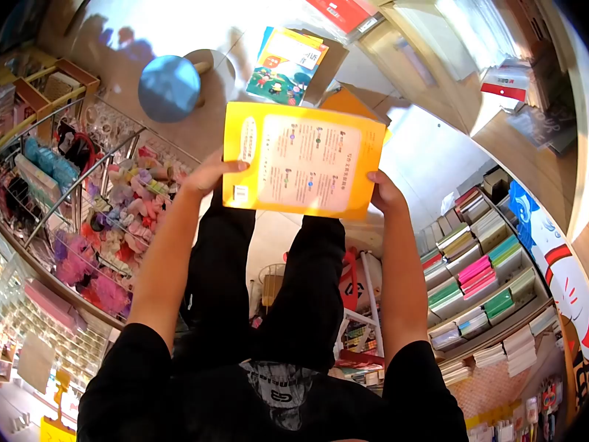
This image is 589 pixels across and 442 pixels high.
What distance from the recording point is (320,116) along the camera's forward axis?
0.379 meters

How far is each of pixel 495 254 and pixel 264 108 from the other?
47.89 inches

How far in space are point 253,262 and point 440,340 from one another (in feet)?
4.405

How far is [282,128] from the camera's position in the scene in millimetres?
384

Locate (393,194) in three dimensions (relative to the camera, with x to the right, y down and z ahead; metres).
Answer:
(0.201, -0.054, 0.428)

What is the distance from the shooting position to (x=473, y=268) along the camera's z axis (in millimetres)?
871

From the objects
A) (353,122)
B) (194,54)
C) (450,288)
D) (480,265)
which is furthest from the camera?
(450,288)

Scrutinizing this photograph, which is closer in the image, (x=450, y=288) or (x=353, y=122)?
(x=353, y=122)

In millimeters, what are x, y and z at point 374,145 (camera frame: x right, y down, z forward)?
(153, -142, 393)

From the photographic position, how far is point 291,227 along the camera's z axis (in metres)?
1.309

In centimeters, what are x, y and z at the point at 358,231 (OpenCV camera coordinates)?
(37.7, 5.8, 129.2)

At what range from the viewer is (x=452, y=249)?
102.7 cm

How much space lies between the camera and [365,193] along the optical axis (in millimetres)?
433

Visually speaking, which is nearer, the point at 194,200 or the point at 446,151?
the point at 194,200

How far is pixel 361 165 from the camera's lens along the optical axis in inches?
16.06

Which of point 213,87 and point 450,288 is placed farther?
point 450,288

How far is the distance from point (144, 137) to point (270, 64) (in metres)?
0.581

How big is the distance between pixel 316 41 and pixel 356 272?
1227mm

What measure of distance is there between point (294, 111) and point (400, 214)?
0.959 feet

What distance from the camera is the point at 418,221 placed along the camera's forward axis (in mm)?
1278

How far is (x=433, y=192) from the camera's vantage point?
1.119 metres

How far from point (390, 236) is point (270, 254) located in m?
1.153

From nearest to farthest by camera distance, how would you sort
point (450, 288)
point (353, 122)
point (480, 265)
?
point (353, 122)
point (480, 265)
point (450, 288)
